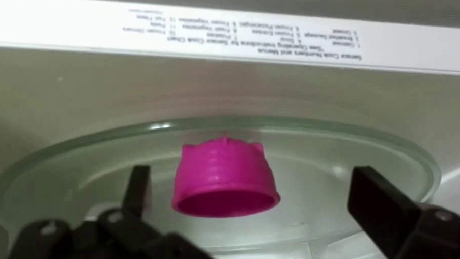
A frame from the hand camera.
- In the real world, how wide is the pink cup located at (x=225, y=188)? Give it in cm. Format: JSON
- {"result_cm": 5.3}
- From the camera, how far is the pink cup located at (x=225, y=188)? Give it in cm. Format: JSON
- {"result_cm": 18.4}
